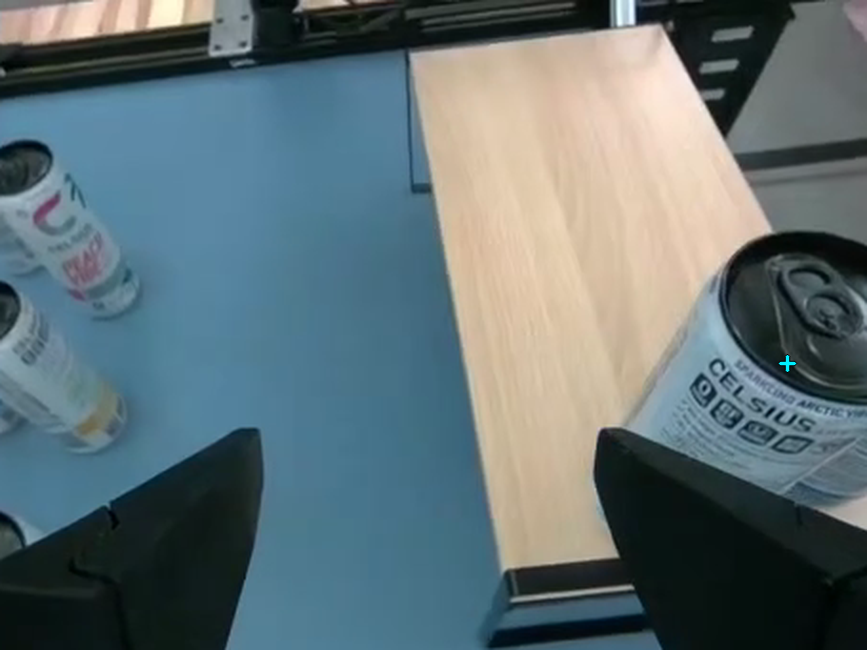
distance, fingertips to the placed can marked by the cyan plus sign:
0.115 m
